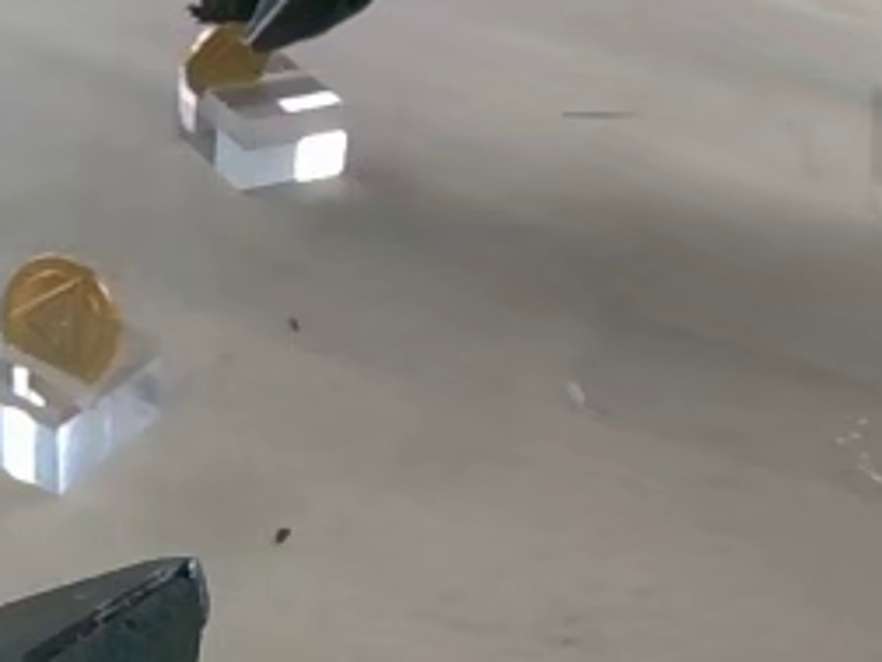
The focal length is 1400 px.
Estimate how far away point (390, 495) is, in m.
0.242
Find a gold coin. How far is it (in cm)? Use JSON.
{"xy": [61, 320], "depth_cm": 23.5}
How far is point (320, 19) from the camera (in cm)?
31.4
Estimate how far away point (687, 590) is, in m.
0.242
